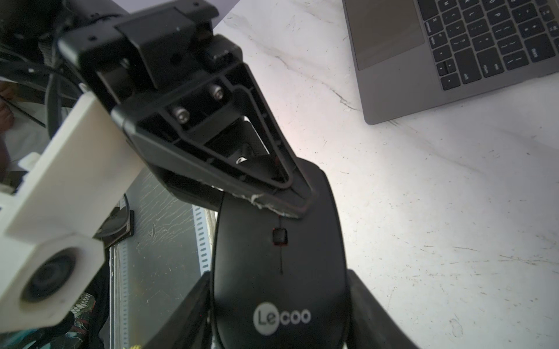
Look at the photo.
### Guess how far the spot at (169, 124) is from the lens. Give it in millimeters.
82 millimeters

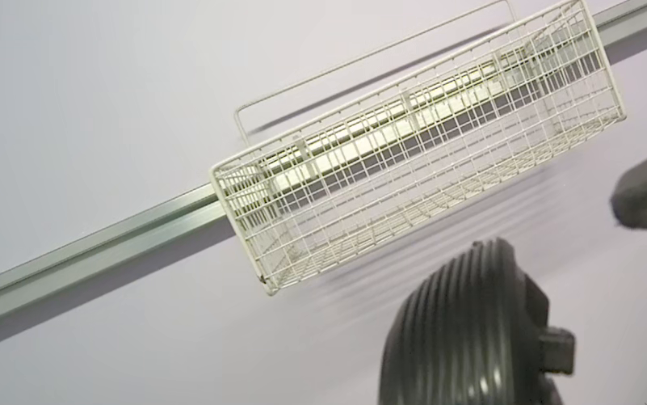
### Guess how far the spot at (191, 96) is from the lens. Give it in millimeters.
525 millimeters

